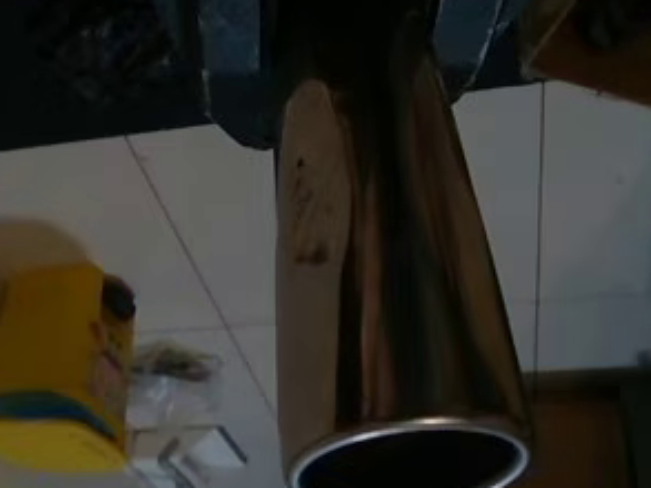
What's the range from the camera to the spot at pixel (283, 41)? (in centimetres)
about 7.5 cm
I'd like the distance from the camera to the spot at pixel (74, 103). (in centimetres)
about 109.1 cm
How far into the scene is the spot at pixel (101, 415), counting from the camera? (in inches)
about 51.1 in
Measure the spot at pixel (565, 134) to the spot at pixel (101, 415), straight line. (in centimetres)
about 76.8 cm
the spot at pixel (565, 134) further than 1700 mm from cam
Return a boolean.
false
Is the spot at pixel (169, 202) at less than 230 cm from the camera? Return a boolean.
true
